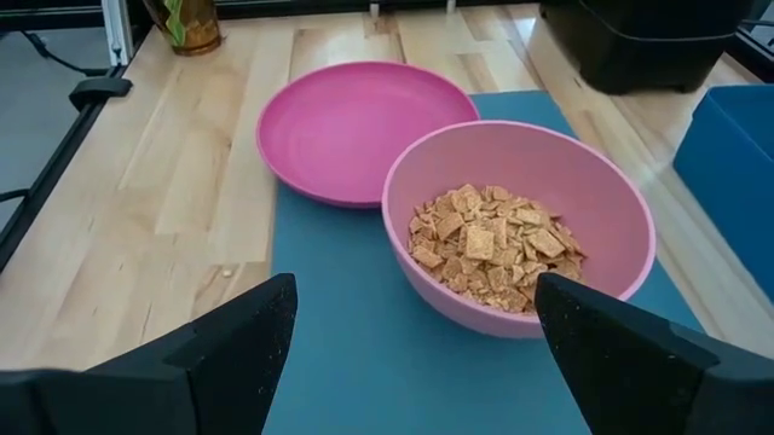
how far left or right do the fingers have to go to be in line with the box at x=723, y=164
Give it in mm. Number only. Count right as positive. 246
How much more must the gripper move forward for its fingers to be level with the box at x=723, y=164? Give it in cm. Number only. 19.3
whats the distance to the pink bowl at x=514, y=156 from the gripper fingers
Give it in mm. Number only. 211
